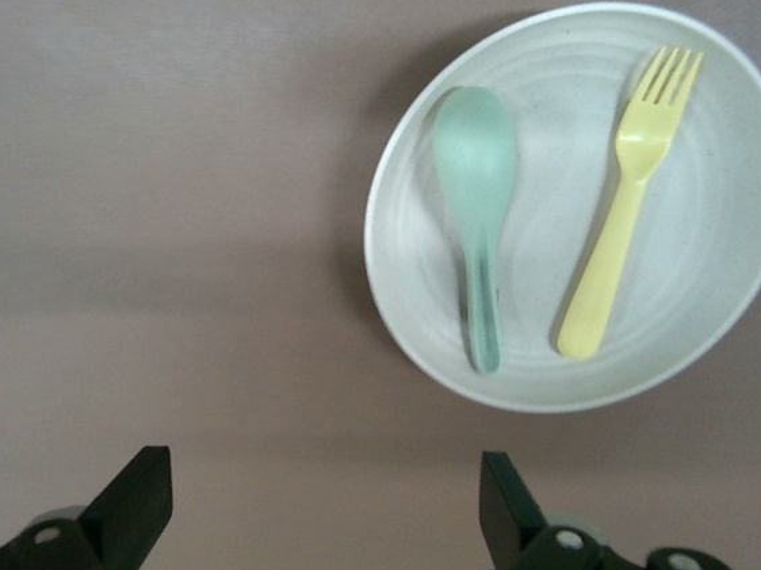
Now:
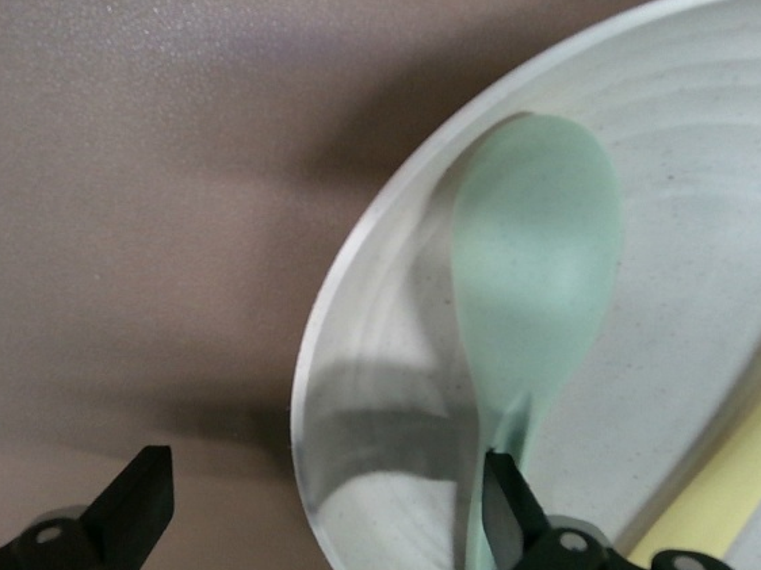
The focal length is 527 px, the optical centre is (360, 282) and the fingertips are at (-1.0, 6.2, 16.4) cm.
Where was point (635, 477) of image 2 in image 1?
[555, 274]
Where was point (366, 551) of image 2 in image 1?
[415, 336]
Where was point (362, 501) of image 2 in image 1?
[408, 307]
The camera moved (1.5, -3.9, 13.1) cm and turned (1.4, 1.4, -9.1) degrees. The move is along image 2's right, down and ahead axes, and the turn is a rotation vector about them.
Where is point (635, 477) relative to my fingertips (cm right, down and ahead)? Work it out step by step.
In image 1: (555, 274)
Lens distortion: small
With the camera's turn undone = (555, 274) rotated by (-1.4, -1.4, 9.1) degrees = (538, 317)
Shift in y = 317 − 477 = -160 px
Pixels from centre = 317 − 282 = 35 px
Depth = (focal length × move down − pixels from centre × move ahead) / shift = (527 × (-3.9) − 35 × 13.1) / (-160) = (-2055.3 − 458.5) / (-160) = -2513.8 / (-160) = 15.7 cm
Right of the camera ≈ 8.3 cm
Down from the camera ≈ 5.9 cm
Offset = (right, down, depth) − fingertips = (8.3, 5.9, 15.7) − (-1.0, 6.2, 16.4) = (9.3, -0.3, -0.7) cm
Between the fingers? no
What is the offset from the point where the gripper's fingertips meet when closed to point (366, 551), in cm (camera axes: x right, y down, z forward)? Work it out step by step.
In image 1: (415, 336)
Lens distortion: small
With the camera's turn undone = (415, 336) rotated by (-1.4, -1.4, 9.1) degrees = (392, 356)
Shift in y = 356 − 551 = -195 px
Pixels from centre = 356 − 282 = 74 px
Depth = (focal length × move down − pixels from centre × move ahead) / shift = (527 × (-3.9) − 74 × 13.1) / (-195) = (-2055.3 − 969.4) / (-195) = -3024.7 / (-195) = 15.5 cm
Right of the camera = (x − centre x) × depth / focal length = (366 − 360) × 15.5 / 527 = 0.2 cm
Down from the camera = (y − centre y) × depth / focal length = (551 − 282) × 15.5 / 527 = 7.9 cm
Offset = (right, down, depth) − fingertips = (0.2, 7.9, 15.5) − (-1.0, 6.2, 16.4) = (1.2, 1.7, -0.9) cm
Between the fingers? maybe
